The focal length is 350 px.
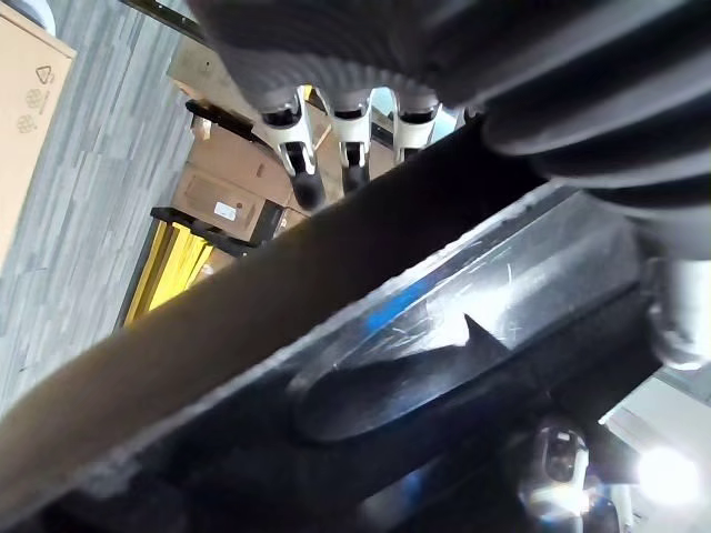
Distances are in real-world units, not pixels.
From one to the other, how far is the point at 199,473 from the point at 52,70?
53.6 cm

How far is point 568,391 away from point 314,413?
0.208 m

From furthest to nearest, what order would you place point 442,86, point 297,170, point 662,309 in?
1. point 297,170
2. point 662,309
3. point 442,86

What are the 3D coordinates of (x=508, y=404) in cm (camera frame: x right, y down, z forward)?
(10.4, 8.4, 25.0)

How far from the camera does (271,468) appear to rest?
0.168 metres

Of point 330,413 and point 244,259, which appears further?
point 330,413

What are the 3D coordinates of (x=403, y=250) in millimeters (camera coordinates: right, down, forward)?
(8, -8, 72)

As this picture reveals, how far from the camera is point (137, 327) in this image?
0.250 feet

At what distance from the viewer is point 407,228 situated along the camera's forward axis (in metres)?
0.074

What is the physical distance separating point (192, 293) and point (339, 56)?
0.186 ft

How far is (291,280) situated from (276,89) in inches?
1.97

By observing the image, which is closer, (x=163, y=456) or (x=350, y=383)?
(x=163, y=456)

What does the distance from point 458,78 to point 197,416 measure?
0.078 m

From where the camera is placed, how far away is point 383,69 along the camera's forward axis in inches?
2.54

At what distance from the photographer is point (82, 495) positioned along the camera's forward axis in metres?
0.080

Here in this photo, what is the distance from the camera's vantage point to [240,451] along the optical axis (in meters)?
0.155

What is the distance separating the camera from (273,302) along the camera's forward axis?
71 mm

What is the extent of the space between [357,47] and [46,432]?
9.3cm

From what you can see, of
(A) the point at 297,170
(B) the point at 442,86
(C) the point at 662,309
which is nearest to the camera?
(B) the point at 442,86

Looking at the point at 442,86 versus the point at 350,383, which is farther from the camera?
the point at 350,383

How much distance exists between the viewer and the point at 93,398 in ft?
0.224

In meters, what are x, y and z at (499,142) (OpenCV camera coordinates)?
(0.025, -0.027, 0.064)

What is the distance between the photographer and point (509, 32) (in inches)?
2.03
